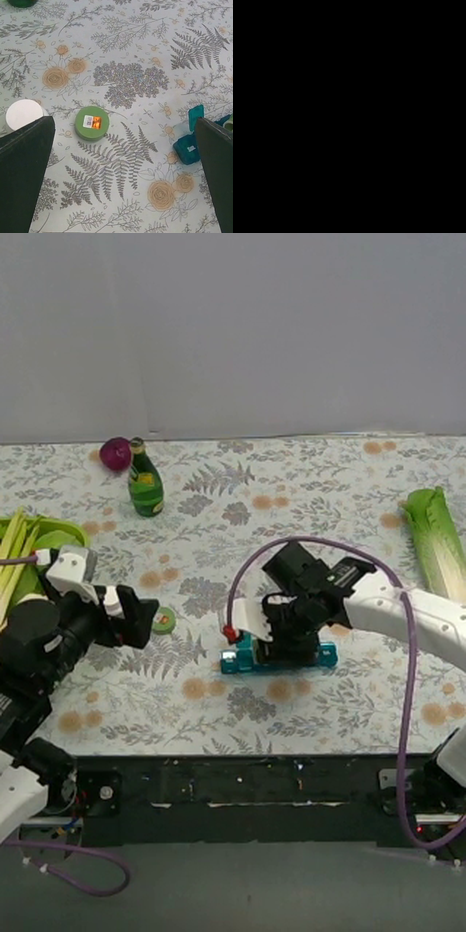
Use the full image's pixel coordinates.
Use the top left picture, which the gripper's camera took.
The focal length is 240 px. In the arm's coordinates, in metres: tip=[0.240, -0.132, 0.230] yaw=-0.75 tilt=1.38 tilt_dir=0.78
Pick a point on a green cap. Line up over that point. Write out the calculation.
Green cap: at (92, 122)
Where the gripper would land: (90, 178)
Error right in the image ~ -0.005 m
Error up in the image ~ 0.072 m
Image right, in the arm's axes = (cos(yaw), sin(yaw)) = (cos(-0.75), sin(-0.75)) = (0.732, -0.682)
Image up, in the arm's axes = (-sin(yaw), cos(yaw)) = (0.682, 0.732)
Move = error right * image right + error up * image up = -0.005 * (0.732, -0.682) + 0.072 * (0.682, 0.732) = (0.045, 0.056) m
New position = tip + move = (0.240, -0.132) + (0.045, 0.056) = (0.285, -0.076) m
Length of the move = sqrt(0.045**2 + 0.056**2) = 0.072 m
Lined up before moving (within 0.02 m)? 0.072 >= 0.02, so no
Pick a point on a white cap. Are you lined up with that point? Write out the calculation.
White cap: at (24, 115)
Where the gripper would land: (90, 178)
Error right in the image ~ -0.083 m
Error up in the image ~ 0.048 m
Image right, in the arm's axes = (cos(yaw), sin(yaw)) = (cos(-0.75), sin(-0.75)) = (0.732, -0.682)
Image up, in the arm's axes = (-sin(yaw), cos(yaw)) = (0.682, 0.732)
Move = error right * image right + error up * image up = -0.083 * (0.732, -0.682) + 0.048 * (0.682, 0.732) = (-0.028, 0.092) m
New position = tip + move = (0.240, -0.132) + (-0.028, 0.092) = (0.212, -0.040) m
Length of the move = sqrt((-0.028)**2 + 0.092**2) = 0.096 m
Lined up (within 0.02 m)? 0.096 >= 0.02, so no
